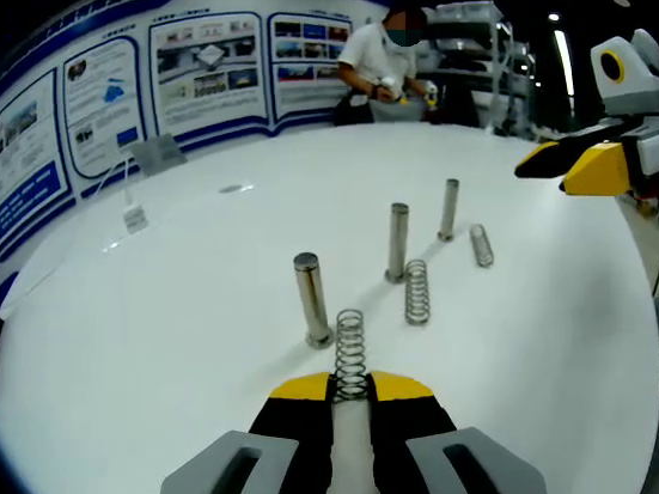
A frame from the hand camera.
Prompt: Of the surface at (152, 404) and the surface at (425, 207), is the latter farther from the camera? Yes or no?
Response: Yes.

Prompt: Of the surface at (447, 55) and the surface at (368, 104), is the latter farther from the camera? Yes or no?
Response: No.

Prompt: Of the surface at (284, 169) and the surface at (389, 89), is the latter farther from the camera? Yes or no?
Response: Yes.

